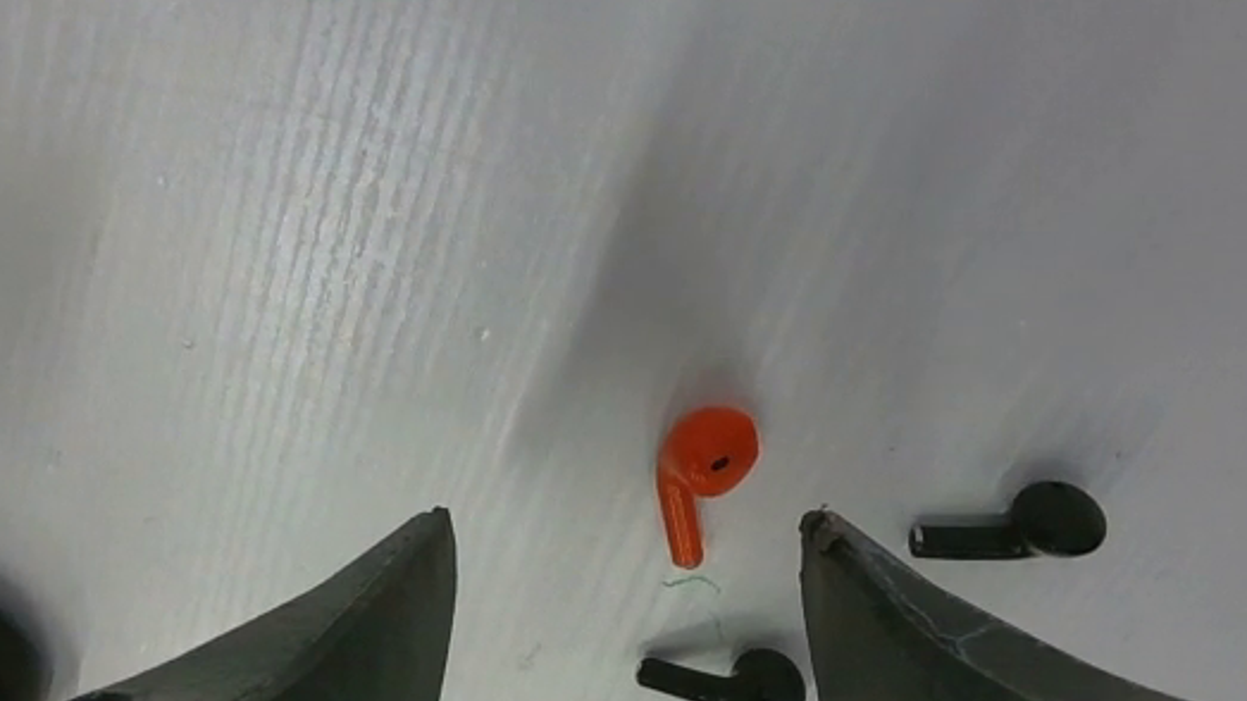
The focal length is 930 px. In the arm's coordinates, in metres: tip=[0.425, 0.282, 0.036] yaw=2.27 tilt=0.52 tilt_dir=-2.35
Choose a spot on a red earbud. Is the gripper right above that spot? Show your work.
Red earbud: at (711, 451)
Where the gripper would land: (634, 470)
Error right in the image ≈ 0.014 m
Error up in the image ≈ 0.007 m
Image right, in the arm's axes = (cos(yaw), sin(yaw)) = (cos(2.27), sin(2.27)) = (-0.644, 0.765)
Image up, in the arm's axes = (-sin(yaw), cos(yaw)) = (-0.765, -0.644)
Move = error right * image right + error up * image up = 0.014 * (-0.644, 0.765) + 0.007 * (-0.765, -0.644) = (-0.014, 0.006) m
Goal = tip + move = (0.425, 0.282) + (-0.014, 0.006) = (0.411, 0.288) m
Length of the move = sqrt((-0.014)^2 + 0.006^2) = 0.015 m
Lined up (within 0.02 m)? 0.015 < 0.02, so yes
